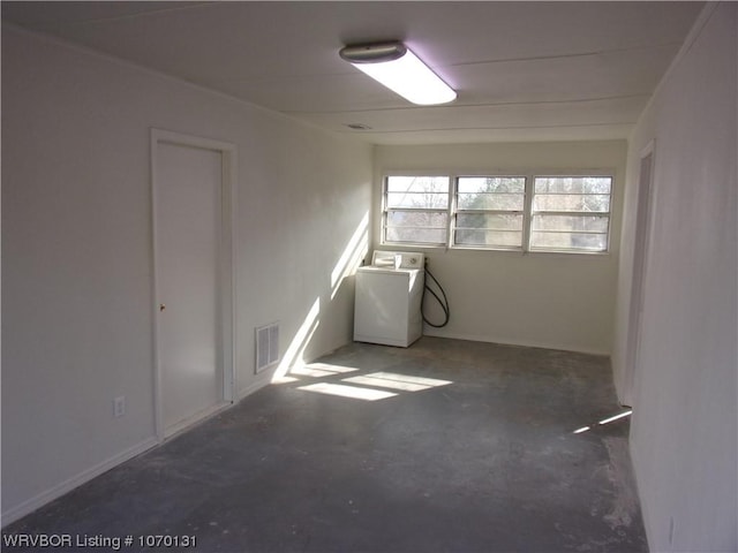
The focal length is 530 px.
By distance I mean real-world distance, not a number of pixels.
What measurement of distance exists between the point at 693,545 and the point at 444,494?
4.52 ft

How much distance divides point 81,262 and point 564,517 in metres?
2.79

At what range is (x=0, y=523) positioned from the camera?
2445 mm

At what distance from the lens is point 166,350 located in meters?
3.52

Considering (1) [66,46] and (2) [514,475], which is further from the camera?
(2) [514,475]

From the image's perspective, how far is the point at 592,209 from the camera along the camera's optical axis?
5.82 m

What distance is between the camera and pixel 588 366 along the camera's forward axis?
5309 millimetres

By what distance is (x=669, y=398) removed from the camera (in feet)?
7.34

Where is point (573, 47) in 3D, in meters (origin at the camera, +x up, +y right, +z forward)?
(1.07, 0.96, 2.48)

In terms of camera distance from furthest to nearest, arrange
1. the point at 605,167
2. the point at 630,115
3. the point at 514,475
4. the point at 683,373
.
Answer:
the point at 605,167
the point at 630,115
the point at 514,475
the point at 683,373

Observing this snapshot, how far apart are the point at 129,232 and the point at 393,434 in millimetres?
2120

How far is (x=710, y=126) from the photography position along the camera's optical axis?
1852mm

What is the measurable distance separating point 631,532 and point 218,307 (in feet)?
9.80

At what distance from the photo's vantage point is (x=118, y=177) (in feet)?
9.66

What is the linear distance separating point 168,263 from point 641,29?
9.57 ft

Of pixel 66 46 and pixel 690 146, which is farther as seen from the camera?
pixel 66 46

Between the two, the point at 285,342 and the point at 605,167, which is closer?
the point at 285,342

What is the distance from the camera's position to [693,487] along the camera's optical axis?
1.71 m

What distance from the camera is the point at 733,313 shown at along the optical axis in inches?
56.2

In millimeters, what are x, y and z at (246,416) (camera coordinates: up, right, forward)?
(-1025, -898, 3867)

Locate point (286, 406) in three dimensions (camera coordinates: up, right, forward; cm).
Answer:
(-100, -64, 408)

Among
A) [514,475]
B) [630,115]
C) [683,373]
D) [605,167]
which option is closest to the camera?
[683,373]

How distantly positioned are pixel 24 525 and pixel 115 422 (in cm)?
69
